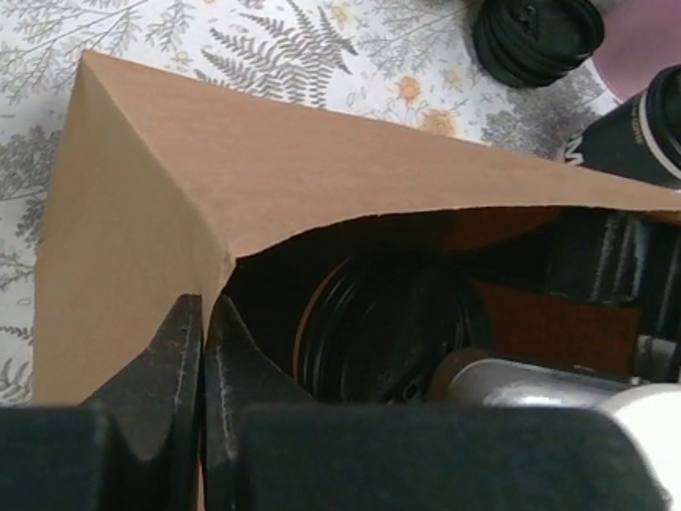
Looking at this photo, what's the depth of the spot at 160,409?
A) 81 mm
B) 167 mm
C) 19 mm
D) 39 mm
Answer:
A
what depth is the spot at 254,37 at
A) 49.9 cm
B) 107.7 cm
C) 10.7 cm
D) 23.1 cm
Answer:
A
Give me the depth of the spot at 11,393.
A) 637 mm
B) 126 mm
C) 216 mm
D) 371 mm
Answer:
D
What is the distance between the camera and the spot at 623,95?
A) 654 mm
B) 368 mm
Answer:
A
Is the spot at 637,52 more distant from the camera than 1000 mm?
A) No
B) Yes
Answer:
A
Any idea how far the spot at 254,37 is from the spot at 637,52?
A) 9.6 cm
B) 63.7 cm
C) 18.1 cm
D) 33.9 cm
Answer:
D
